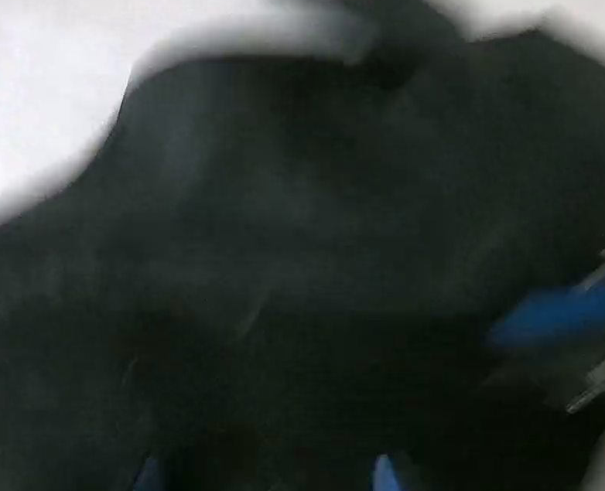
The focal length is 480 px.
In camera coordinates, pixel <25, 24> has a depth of 377 mm.
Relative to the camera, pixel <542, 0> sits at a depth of 324 mm.
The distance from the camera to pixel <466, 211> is 216 mm.
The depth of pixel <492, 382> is 180 mm.
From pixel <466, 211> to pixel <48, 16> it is 413 mm.
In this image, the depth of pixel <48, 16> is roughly 379 mm.
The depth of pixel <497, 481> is 160 mm.
